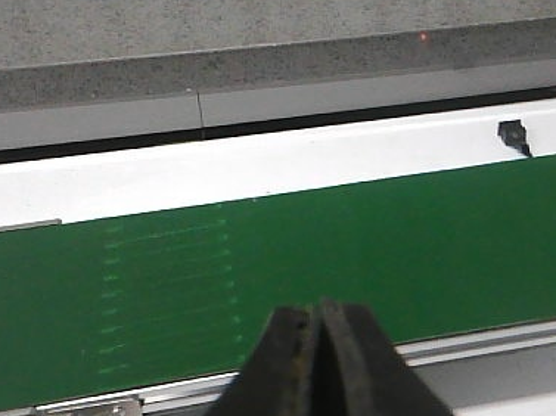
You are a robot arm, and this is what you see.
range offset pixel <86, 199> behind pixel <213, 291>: 186mm.
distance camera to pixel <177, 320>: 432mm.
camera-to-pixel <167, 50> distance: 633mm.
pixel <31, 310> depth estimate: 446mm.
